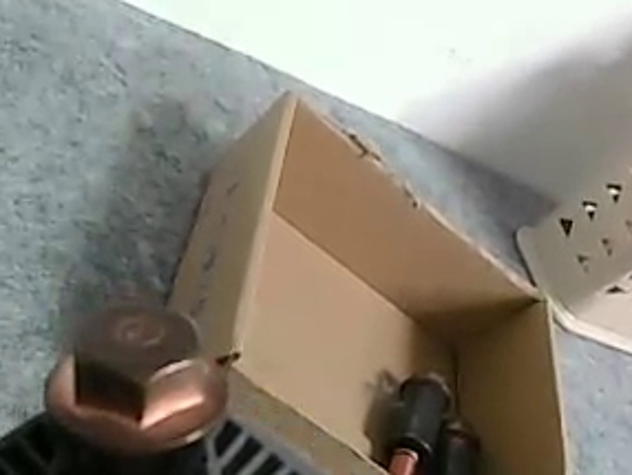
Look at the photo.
### Between pixel <458, 60> and the bolt @ <135, 400>, how far is it?
0.468 metres.

### Between pixel <275, 343> and pixel <622, 107>, how far is it?
0.330 metres.

### Between pixel <613, 193> and pixel <504, 54>, how far is it?
0.095 metres.

